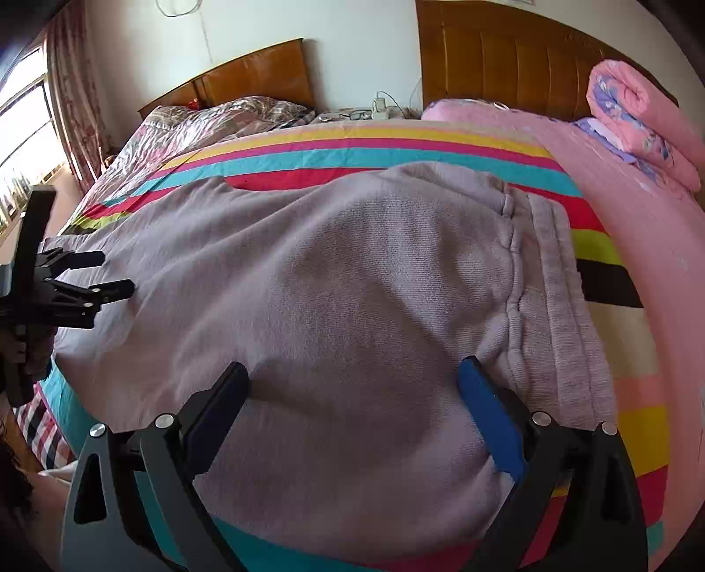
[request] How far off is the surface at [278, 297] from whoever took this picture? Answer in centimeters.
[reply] Maybe 13.0 centimeters.
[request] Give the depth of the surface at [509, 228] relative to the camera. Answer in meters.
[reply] Estimated at 0.141 meters.
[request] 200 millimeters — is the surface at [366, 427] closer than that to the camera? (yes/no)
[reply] yes
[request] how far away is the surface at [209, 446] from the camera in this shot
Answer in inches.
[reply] It's about 2.8 inches away.
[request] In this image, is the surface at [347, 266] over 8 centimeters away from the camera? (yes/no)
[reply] yes
